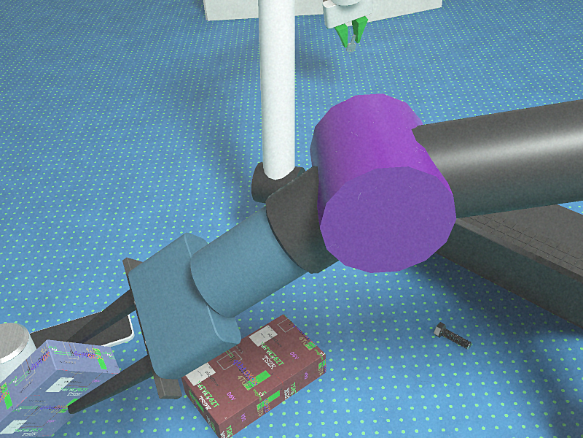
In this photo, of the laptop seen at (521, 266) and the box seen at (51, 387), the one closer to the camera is the box.
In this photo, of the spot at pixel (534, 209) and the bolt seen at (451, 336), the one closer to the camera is the bolt seen at (451, 336).
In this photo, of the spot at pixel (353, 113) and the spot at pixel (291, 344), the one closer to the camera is the spot at pixel (353, 113).
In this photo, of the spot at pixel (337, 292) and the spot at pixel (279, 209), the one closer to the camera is the spot at pixel (279, 209).
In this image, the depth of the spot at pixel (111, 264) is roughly 101.7 cm.
